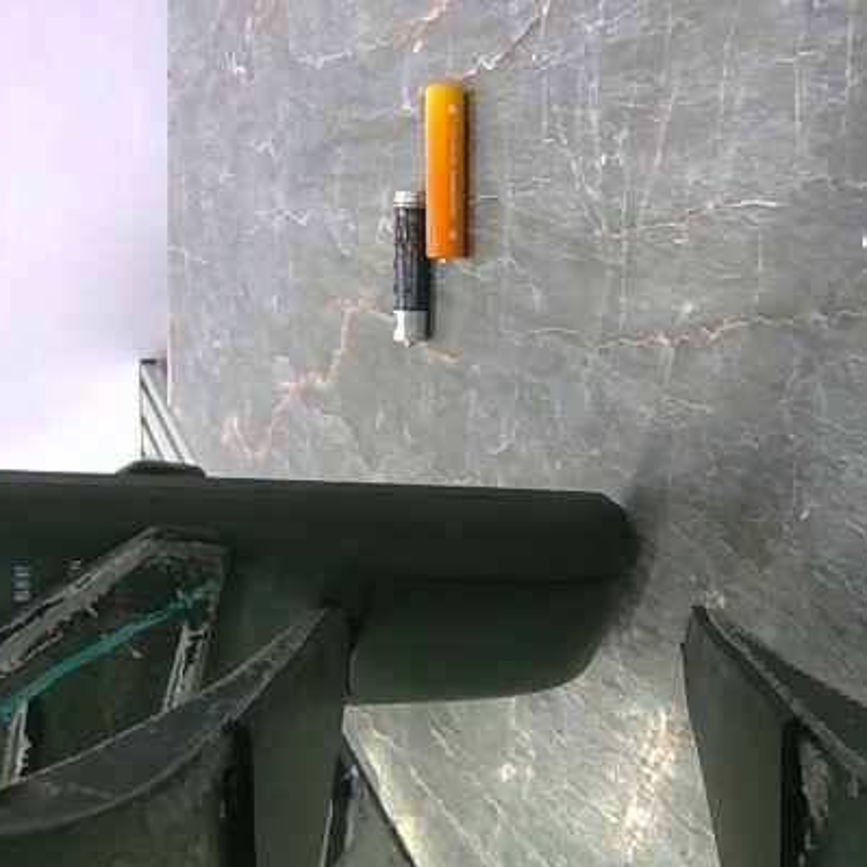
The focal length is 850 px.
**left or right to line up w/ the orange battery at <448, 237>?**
Left.

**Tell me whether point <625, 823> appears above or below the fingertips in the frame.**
Below.

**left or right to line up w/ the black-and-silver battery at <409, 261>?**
Left.

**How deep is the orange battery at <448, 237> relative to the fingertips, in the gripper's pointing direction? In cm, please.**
11.9 centimetres.

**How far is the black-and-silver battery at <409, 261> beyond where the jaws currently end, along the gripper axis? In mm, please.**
131 millimetres.

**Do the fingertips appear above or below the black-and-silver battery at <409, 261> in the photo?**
Below.

